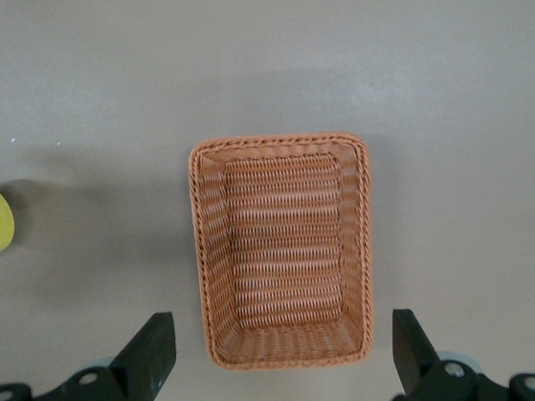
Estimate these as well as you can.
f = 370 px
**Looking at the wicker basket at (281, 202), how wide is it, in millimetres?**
241 millimetres

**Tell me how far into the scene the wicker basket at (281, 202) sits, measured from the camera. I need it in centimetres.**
55.9 centimetres

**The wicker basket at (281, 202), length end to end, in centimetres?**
33.9 centimetres

